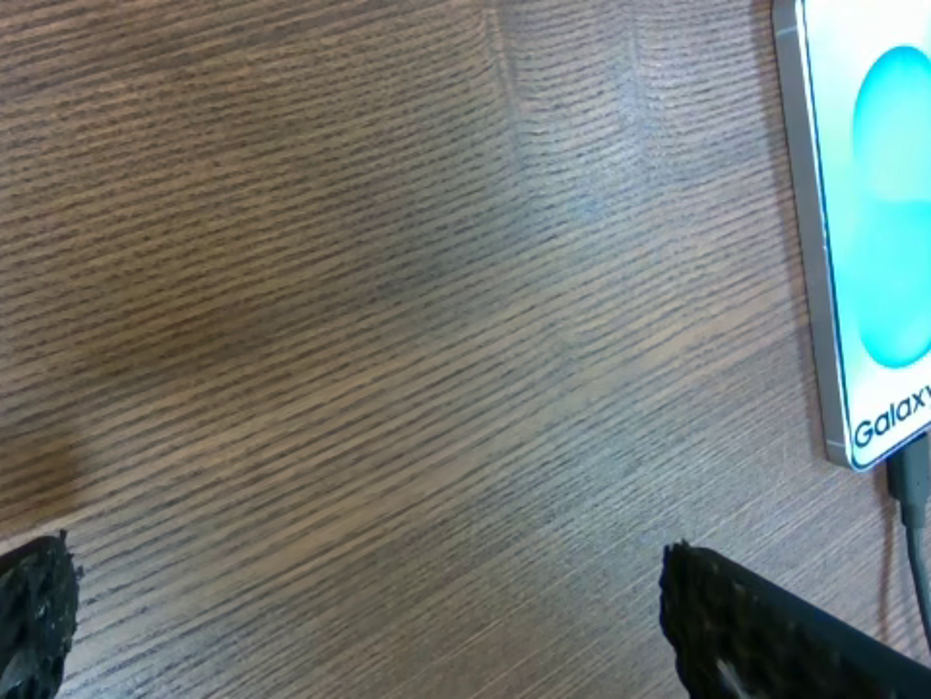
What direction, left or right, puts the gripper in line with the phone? right
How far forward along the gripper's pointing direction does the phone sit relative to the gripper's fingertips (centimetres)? ~11.6 centimeters
